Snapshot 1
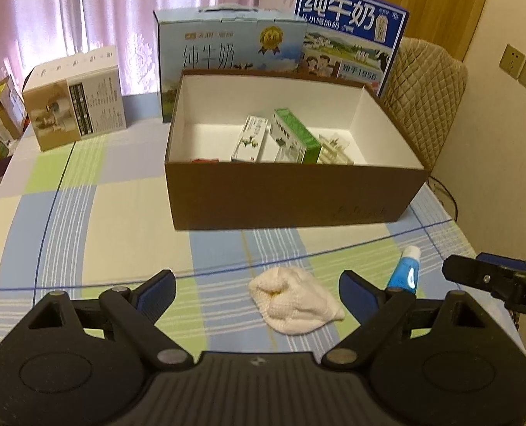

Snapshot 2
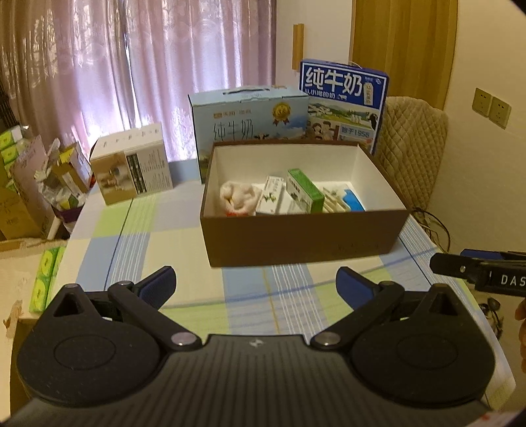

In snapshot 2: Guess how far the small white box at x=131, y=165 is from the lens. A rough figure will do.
about 20 in

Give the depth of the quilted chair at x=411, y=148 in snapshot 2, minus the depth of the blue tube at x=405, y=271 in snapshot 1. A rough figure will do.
16 in

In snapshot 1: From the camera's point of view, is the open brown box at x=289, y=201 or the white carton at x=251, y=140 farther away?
the white carton

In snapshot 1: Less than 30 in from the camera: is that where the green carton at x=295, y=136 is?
yes

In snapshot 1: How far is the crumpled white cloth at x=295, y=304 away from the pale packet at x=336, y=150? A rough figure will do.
about 11 in

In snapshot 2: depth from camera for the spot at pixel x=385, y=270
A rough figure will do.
about 16 in

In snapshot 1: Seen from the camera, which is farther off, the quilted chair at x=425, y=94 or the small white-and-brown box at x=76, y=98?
the quilted chair

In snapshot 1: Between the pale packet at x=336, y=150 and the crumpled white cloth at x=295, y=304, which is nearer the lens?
the crumpled white cloth

